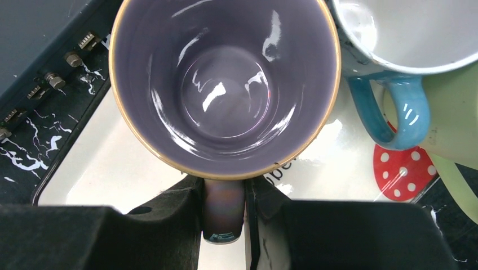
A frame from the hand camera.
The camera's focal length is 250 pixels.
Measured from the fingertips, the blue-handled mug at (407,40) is 6 inches away.
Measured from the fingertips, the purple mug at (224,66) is 2 inches away.
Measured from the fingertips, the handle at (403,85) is 4 inches away.
